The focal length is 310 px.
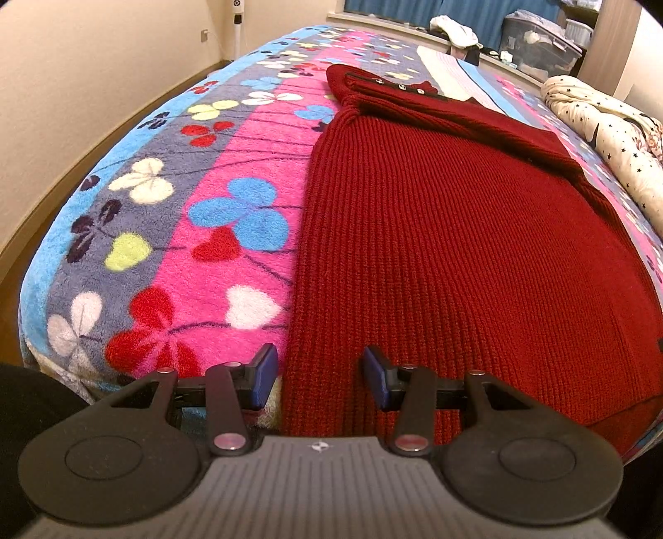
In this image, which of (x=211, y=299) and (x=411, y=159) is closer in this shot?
(x=211, y=299)

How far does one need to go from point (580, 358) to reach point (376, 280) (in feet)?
0.57

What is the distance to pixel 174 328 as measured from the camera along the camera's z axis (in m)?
0.16

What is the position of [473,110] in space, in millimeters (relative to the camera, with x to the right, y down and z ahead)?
(237, -262, 395)

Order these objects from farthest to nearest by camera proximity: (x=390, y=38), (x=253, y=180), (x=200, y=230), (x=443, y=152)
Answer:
(x=390, y=38) > (x=443, y=152) > (x=253, y=180) > (x=200, y=230)

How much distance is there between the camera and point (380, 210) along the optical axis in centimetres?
23.5

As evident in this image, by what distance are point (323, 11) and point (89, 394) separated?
229.9cm

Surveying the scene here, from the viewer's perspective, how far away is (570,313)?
199 millimetres

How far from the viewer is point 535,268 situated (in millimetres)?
225

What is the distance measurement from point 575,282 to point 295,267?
0.26 metres

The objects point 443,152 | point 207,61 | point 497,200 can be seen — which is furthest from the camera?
point 207,61

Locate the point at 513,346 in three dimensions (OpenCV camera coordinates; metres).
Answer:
(0.123, 0.045, 0.169)

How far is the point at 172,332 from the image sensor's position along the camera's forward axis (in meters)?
0.16

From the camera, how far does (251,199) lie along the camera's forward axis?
22.9 centimetres

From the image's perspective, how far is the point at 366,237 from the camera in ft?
0.70

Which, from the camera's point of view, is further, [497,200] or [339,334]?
[497,200]

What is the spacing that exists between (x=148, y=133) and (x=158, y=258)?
20.3cm

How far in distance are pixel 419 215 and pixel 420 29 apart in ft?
7.84

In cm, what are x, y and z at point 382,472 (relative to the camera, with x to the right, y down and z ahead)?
(1.1, 3.8, 5.1)

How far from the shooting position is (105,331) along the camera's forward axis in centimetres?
15.5

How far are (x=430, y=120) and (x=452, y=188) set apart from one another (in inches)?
5.70

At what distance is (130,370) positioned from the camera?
5.76 inches

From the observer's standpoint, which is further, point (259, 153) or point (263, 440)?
point (259, 153)
